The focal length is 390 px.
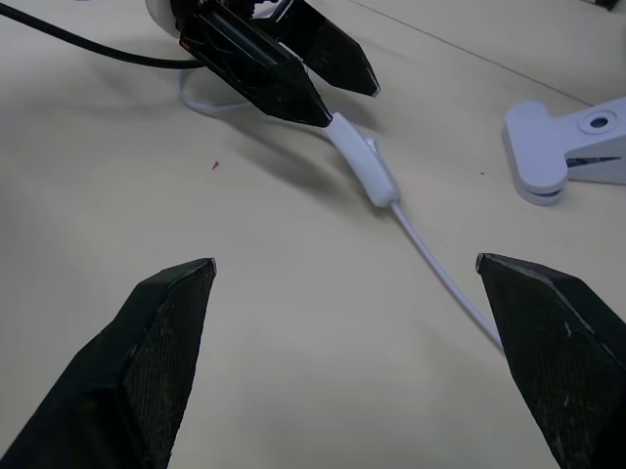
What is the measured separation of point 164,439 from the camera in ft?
0.23

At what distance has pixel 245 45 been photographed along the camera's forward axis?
0.19 meters

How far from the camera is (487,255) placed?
10.1 cm

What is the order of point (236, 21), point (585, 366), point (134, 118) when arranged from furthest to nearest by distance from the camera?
1. point (134, 118)
2. point (236, 21)
3. point (585, 366)

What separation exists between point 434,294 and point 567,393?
131 mm

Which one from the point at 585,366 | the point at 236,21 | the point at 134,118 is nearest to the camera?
the point at 585,366

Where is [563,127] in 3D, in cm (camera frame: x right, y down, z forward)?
(15.8, -6.6, 23.6)

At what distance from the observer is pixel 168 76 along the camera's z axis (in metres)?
0.29

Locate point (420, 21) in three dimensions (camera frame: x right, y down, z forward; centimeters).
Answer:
(10.7, -20.3, 36.6)

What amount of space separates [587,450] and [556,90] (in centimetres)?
33.4

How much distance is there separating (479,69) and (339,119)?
18.9cm

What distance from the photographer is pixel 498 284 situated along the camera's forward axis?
0.09 m

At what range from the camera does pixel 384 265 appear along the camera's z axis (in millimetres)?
206

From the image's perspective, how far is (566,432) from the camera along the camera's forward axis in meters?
0.07

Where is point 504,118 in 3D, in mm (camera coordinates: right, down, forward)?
(146, -86, 285)

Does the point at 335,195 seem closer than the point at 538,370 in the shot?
No

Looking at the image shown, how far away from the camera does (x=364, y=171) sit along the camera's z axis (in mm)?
208

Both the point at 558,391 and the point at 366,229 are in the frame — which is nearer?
the point at 558,391

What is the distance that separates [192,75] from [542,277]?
282 millimetres

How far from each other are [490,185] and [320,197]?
0.11m

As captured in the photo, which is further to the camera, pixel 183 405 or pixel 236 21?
pixel 236 21

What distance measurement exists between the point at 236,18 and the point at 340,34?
71 millimetres

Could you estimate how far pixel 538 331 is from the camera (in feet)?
0.25
